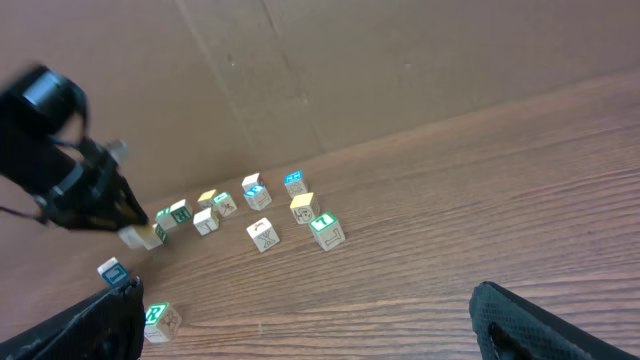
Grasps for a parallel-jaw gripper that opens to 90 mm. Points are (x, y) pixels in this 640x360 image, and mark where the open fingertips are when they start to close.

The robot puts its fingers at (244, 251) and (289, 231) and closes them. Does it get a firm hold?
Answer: Yes

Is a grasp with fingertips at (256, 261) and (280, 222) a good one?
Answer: Yes

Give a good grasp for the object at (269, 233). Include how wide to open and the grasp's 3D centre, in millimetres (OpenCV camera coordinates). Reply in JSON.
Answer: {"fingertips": [[249, 250], [282, 230]], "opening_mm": 52, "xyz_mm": [-70, 85, 448]}

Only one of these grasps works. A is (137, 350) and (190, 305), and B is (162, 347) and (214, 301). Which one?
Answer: A

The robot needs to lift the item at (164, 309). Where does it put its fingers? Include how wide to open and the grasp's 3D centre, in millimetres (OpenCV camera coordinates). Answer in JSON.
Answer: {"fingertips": [[147, 327], [190, 320]], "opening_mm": 63, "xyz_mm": [-173, 170, 376]}

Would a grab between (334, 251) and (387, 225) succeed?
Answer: No

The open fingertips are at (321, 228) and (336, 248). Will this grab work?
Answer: Yes

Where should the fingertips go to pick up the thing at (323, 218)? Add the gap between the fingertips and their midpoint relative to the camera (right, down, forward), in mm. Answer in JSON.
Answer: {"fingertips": [[303, 254], [356, 223]], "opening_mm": 75, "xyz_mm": [17, 74, 397]}

